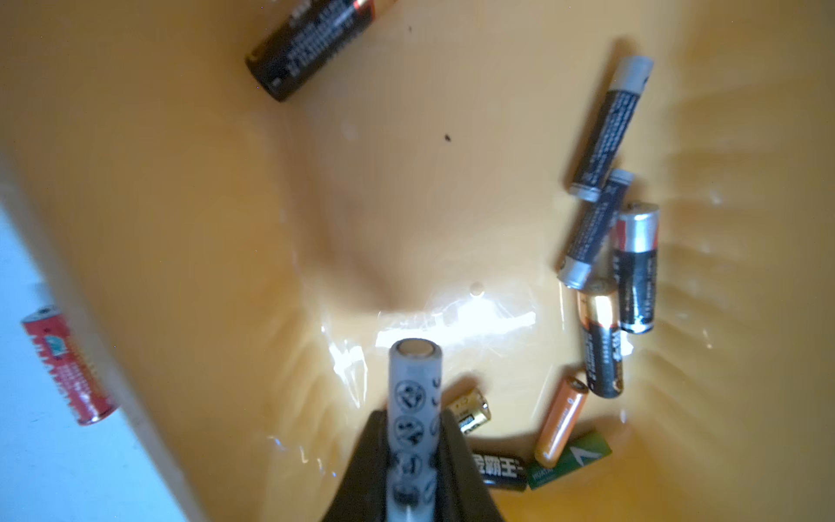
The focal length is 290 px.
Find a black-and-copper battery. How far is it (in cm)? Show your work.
Location: (636, 229)
Opposite edges: (632, 332), (637, 202)
Apparent size = √((637 − 632)² + (332 − 202)²) = 130 px
Real size ≈ 4.8 cm
Depth = focal length × real size ÷ apparent size = 290 × 4.8 ÷ 130 = 10.7 cm
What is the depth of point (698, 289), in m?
0.10
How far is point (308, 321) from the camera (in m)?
0.12
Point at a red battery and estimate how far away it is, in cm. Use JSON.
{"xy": [91, 405], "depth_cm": 12.1}
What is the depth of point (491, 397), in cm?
13.8
